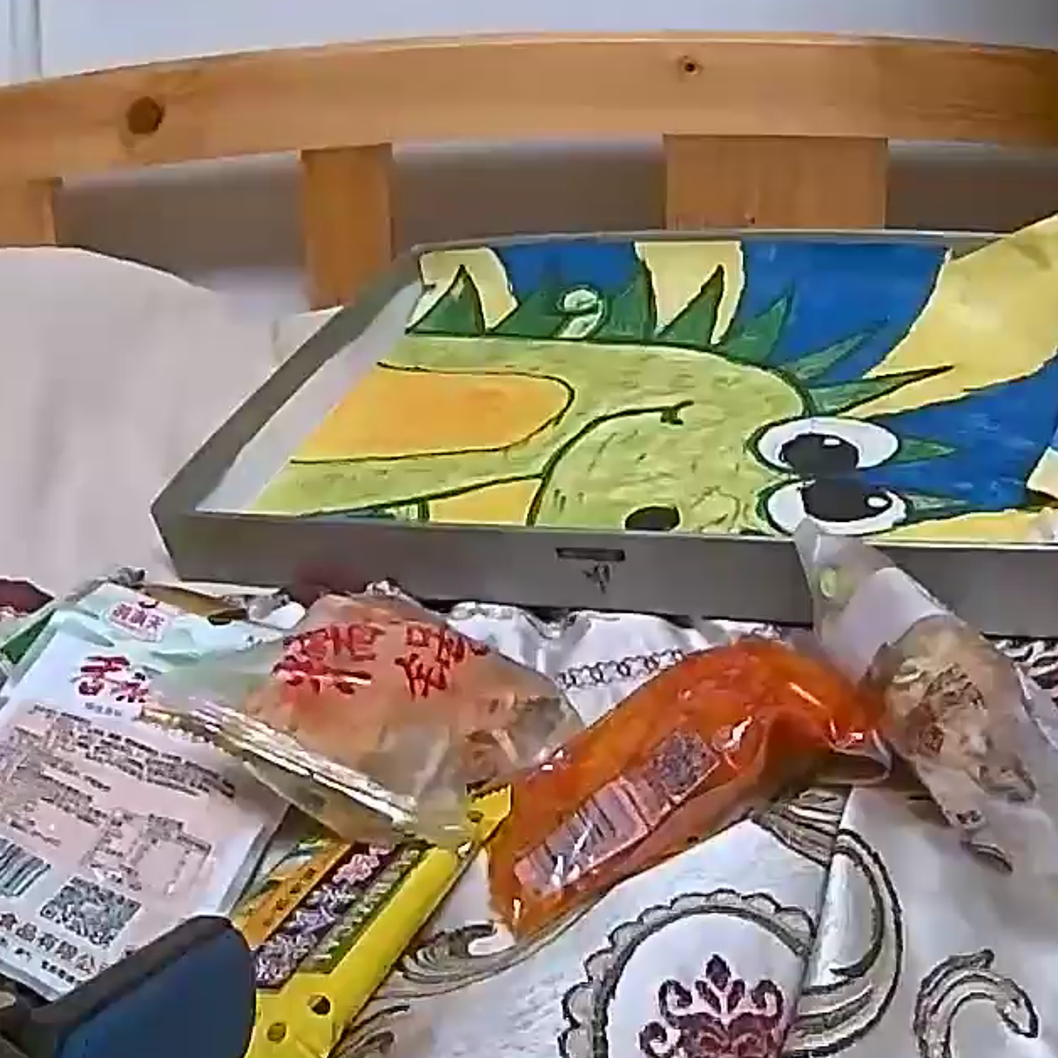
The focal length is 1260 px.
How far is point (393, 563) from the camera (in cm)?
43.5
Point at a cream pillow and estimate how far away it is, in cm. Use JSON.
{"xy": [24, 393], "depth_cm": 54.1}
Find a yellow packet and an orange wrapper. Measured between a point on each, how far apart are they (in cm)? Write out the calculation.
Yellow packet: pixel (332, 910), depth ~ 28.5 cm
Orange wrapper: pixel (745, 721), depth ~ 30.4 cm
Difference across the image ~ 10.7 cm
Depth difference = 30.4 - 28.5 = 1.9 cm
Total distance = sqrt(difference across the image**2 + depth difference**2) = sqrt(10.7**2 + 1.9**2) = 10.9 cm
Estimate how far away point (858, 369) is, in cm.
53.5
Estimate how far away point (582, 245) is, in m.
0.614
